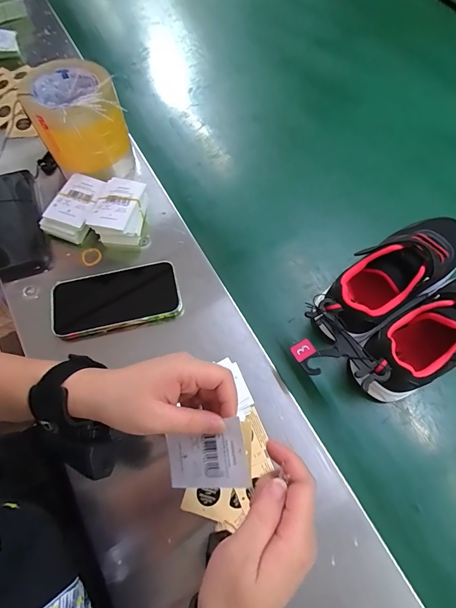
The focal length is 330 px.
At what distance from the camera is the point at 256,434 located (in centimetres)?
34.9

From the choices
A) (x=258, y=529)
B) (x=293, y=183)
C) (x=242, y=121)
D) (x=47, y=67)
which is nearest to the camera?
(x=258, y=529)

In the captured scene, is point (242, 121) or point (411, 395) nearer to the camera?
point (411, 395)

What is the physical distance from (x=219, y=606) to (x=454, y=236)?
46.8cm

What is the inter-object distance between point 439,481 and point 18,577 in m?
0.39

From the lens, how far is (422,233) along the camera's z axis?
0.41 m

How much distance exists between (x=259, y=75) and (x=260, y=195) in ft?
0.89

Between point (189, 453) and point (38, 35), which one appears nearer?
point (189, 453)

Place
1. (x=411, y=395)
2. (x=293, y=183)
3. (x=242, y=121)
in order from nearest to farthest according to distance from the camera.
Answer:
(x=411, y=395)
(x=293, y=183)
(x=242, y=121)

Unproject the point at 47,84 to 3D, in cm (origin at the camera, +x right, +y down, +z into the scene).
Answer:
(-22.3, -27.2, 42.6)

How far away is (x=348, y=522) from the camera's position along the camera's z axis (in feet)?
1.07

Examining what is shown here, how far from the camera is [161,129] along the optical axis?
1.853 ft

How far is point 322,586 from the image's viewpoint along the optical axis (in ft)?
1.05

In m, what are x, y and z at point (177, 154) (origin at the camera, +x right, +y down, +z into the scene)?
(-0.079, -0.238, 0.534)

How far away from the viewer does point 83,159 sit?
0.45 meters

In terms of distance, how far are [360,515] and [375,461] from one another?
0.06m

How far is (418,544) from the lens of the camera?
0.32 m

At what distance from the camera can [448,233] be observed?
16.79 inches

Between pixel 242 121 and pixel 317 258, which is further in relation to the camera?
pixel 242 121

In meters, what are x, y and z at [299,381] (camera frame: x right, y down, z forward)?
(0.091, 0.099, 0.418)

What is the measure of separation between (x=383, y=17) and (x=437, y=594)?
3.284 feet

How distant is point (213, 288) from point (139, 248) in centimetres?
11.8

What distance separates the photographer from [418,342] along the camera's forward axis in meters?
0.38
